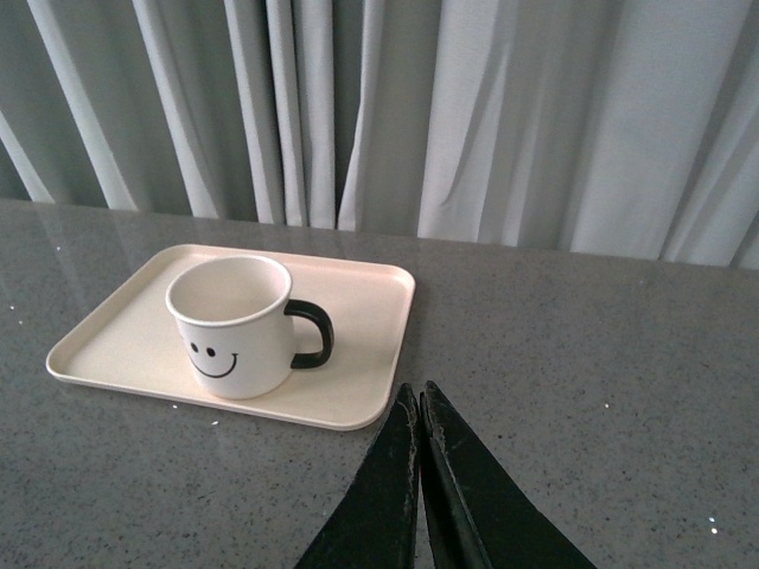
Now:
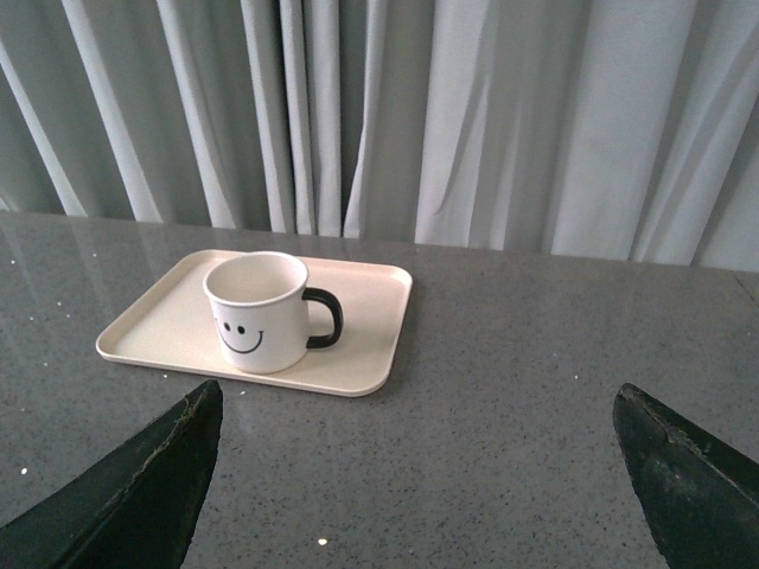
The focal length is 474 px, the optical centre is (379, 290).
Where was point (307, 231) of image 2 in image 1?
[298, 222]
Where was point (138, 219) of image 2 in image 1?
[110, 207]
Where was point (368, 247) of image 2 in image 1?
[365, 241]
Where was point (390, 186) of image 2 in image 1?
[391, 173]
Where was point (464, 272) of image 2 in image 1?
[473, 272]
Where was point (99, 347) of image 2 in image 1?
[49, 365]
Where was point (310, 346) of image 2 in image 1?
[295, 366]
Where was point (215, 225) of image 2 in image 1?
[195, 214]
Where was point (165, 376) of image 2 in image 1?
[126, 400]
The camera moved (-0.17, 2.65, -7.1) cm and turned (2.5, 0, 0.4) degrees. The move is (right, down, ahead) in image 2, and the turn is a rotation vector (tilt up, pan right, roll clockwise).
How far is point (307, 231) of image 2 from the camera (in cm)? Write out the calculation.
Same point in image 1: (298, 222)
Lens distortion: small
With the camera's turn undone = (298, 222) rotated by (-2.5, 0, -0.4) degrees = (298, 244)
Disparity in y = 244 - 231 = 13 px
Pixels from centre = 244 - 290 = -46 px
Depth = (focal length * move down - pixels from centre * move ahead) / disparity = (474 * 2.65 - (-46) * (-7.1)) / 13 = (1256.1 - 326.6) / 13 = 929.5 / 13 = 71.5 cm
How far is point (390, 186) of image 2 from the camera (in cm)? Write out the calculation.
Same point in image 1: (391, 173)
Lens distortion: small
With the camera's turn undone = (391, 173) rotated by (-2.5, 0, -0.4) degrees = (390, 195)
Disparity in y = 195 - 186 = 9 px, too small to triangulate
Depth by eye ~ 66.7 cm
